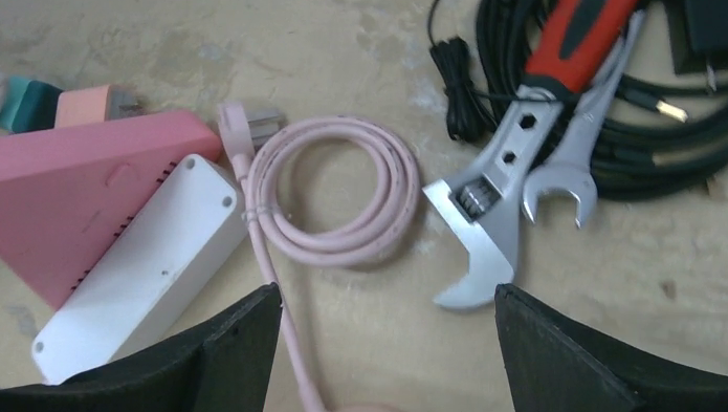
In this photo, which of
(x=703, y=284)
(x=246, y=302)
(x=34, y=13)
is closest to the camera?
(x=246, y=302)

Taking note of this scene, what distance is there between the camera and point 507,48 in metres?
0.25

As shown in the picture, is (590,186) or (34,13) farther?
(34,13)

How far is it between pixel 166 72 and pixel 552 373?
331 mm

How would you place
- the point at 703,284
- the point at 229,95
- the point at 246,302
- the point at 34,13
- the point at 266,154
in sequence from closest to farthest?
the point at 246,302
the point at 703,284
the point at 266,154
the point at 229,95
the point at 34,13

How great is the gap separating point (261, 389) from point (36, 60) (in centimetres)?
38.7

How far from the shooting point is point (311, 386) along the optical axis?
0.806 feet

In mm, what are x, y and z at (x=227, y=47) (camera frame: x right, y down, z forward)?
(-94, -110, 324)

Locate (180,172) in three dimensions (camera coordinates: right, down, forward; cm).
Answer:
(-10.8, -2.0, 27.6)

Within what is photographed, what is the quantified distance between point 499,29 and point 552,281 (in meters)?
0.14

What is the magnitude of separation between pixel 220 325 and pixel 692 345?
213 mm

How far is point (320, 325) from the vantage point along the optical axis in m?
0.26

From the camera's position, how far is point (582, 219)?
211mm

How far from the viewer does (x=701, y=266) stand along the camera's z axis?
20.6cm

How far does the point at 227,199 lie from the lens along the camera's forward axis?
0.27m

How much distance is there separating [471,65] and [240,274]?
0.19 meters

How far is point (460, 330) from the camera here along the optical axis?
0.24 metres

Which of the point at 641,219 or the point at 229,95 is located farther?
the point at 229,95

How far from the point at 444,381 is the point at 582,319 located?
7.7 cm

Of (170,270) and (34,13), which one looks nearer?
(170,270)

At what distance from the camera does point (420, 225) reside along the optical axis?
10.02 inches

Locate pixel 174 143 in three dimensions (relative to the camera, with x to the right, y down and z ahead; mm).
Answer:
(-109, -36, 270)

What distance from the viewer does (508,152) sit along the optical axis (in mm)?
234
